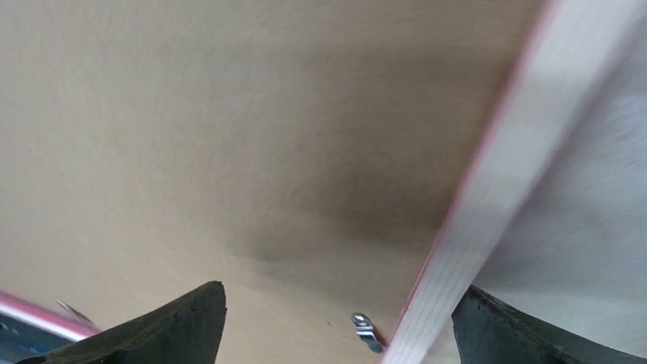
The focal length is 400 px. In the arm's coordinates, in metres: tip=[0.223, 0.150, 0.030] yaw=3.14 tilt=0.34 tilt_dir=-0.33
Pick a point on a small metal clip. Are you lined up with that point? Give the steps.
Small metal clip: at (364, 327)
Spot straight below the gripper: (350, 257)
Gap right in the picture ≈ 0.007 m
Gap up in the picture ≈ -0.047 m
Picture right, in the arm's axes = (cos(yaw), sin(yaw)) = (cos(3.14), sin(3.14)) = (-1.000, 0.002)
Picture up, in the arm's axes = (-sin(yaw), cos(yaw)) = (-0.002, -1.000)
Move = gap right × picture right + gap up × picture up = 0.007 × (-1.000, 0.002) + (-0.047) × (-0.002, -1.000) = (-0.007, 0.047) m
Target = tip + move = (0.223, 0.150) + (-0.007, 0.047) = (0.216, 0.197) m
Length of the move = √((-0.007)² + 0.047²) = 0.048 m
Lined up (within 0.02 m)? 0.048 ≥ 0.02, so no
